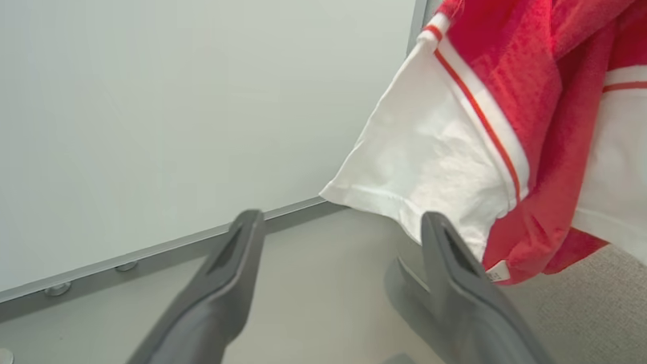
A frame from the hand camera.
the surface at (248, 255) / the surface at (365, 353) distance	0.594 m
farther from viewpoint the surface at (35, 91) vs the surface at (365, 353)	the surface at (365, 353)
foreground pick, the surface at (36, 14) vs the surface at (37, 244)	the surface at (36, 14)
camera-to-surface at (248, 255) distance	0.092 m
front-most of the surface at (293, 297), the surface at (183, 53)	the surface at (183, 53)
